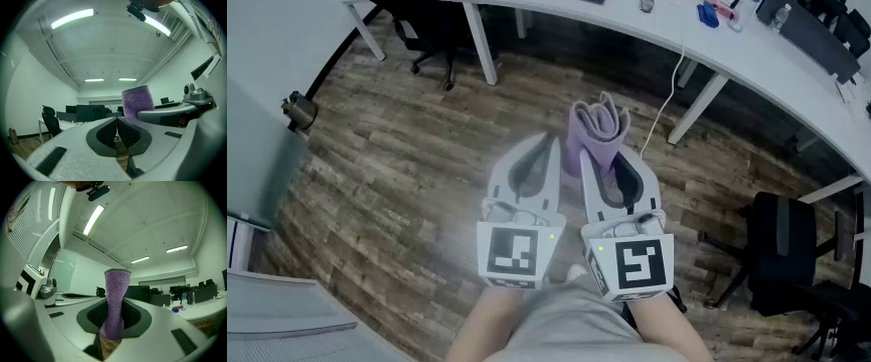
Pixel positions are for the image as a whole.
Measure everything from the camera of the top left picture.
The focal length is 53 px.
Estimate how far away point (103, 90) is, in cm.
444.7
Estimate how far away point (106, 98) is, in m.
4.28
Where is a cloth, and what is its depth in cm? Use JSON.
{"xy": [137, 102], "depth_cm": 10.4}
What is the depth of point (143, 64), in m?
2.98
